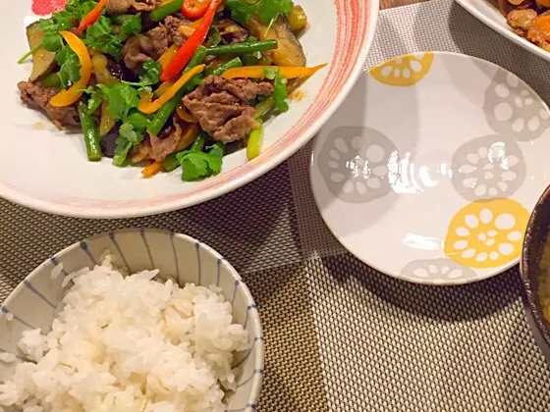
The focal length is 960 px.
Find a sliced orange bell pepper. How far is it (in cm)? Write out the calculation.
Position in the image: (282, 71)
Opposite edges: (223, 74), (326, 64)
Size in pixels = √((326 − 223)² + (74 − 64)²) = 103 px
Actual size ≈ 5.7 cm
Distance from the camera = focal length × actual size ÷ size in pixels = 960 × 5.7 ÷ 103 = 53.1 cm
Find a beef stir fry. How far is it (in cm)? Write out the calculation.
Position in the image: (171, 51)
Opposite edges: (27, 104), (301, 7)
Size in pixels = √((301 − 27)² + (104 − 7)²) = 291 px
Actual size ≈ 16.2 cm
Distance from the camera = focal length × actual size ÷ size in pixels = 960 × 16.2 ÷ 291 = 53.4 cm
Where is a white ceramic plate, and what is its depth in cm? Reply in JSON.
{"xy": [436, 168], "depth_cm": 53.7}
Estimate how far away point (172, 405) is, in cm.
44.0
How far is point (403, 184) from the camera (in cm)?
53.2
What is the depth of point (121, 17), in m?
0.539
